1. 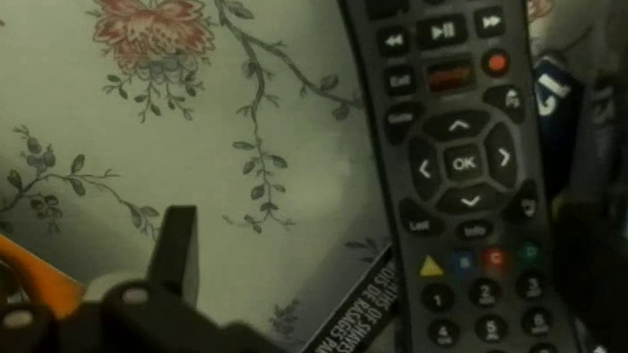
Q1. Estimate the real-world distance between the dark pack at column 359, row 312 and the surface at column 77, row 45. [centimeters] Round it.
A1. 13 cm

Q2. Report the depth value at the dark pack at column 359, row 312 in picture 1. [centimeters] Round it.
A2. 22 cm

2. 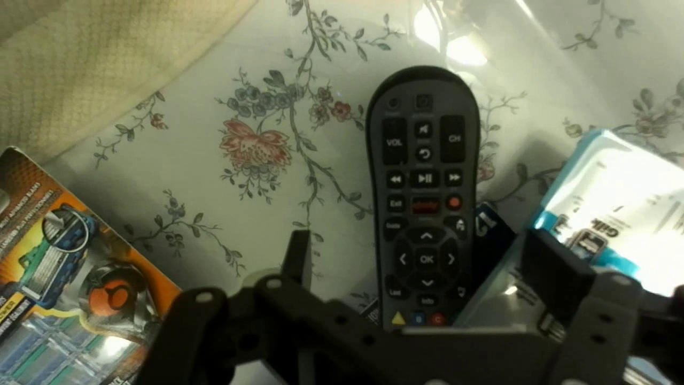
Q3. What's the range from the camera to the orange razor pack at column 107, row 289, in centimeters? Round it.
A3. 21 cm

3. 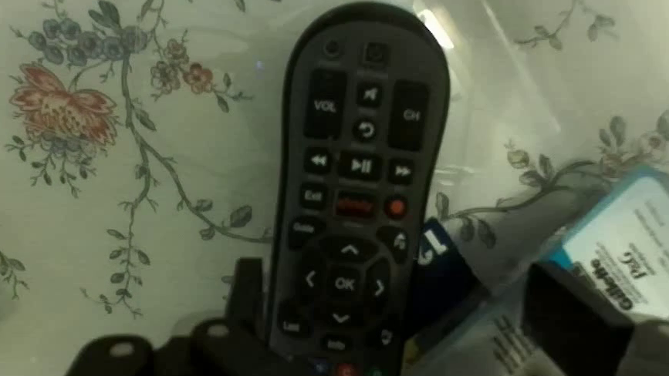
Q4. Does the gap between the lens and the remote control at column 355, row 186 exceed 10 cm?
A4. Yes

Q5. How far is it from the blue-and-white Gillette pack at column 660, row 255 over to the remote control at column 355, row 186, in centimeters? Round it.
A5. 10 cm

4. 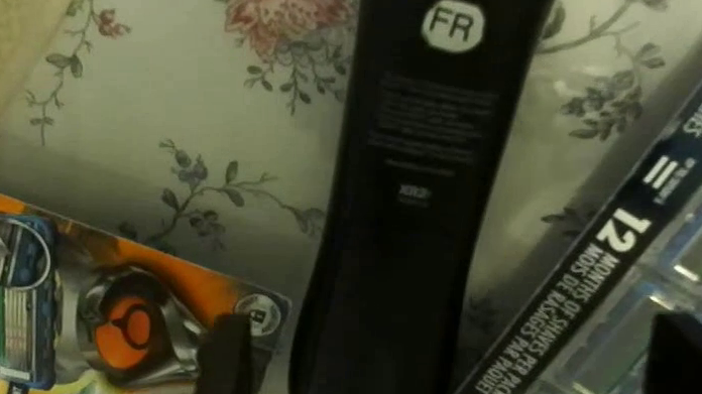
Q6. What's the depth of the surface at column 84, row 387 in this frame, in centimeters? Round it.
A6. 24 cm

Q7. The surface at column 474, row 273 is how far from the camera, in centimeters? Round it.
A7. 24 cm

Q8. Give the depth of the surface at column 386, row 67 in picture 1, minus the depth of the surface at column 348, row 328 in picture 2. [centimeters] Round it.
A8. 9 cm

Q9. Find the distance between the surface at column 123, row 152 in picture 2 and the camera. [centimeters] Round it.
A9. 22 cm

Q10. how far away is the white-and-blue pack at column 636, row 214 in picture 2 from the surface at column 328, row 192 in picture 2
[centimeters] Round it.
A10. 14 cm

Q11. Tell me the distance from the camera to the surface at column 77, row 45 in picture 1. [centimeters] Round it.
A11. 21 cm

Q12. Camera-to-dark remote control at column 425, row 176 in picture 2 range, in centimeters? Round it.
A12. 18 cm

